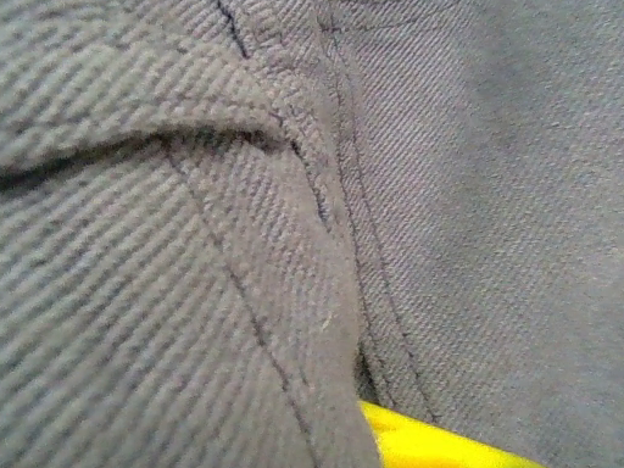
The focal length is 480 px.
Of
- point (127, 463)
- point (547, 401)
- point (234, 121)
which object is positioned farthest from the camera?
point (547, 401)

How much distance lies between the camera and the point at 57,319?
41 mm

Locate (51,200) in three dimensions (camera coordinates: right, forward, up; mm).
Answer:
(-26, 46, 3)

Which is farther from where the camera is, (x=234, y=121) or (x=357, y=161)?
(x=357, y=161)

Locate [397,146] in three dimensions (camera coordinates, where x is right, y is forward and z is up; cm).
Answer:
(2.4, 13.8, 2.5)

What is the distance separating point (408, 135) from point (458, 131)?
0.01 metres

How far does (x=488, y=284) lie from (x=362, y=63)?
0.231 feet

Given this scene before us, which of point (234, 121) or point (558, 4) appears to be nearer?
point (234, 121)

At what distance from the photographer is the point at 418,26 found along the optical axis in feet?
0.48

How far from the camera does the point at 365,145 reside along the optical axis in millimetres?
135

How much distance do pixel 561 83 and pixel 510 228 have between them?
4.6cm

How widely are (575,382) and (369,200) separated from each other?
2.87 inches

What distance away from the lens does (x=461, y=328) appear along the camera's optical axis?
12.8 centimetres

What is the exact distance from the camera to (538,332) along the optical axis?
0.13m

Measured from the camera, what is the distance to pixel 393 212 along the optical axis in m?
0.13

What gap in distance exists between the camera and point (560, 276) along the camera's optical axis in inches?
5.33

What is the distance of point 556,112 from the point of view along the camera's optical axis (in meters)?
0.14

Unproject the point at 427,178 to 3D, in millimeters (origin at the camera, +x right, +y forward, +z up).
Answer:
(32, 137, 15)

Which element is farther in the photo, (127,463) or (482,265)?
(482,265)

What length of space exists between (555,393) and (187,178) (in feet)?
0.38

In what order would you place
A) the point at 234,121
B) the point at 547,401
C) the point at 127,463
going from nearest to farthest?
the point at 127,463, the point at 234,121, the point at 547,401

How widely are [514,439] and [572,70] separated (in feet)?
0.34

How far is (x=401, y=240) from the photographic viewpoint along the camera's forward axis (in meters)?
0.13
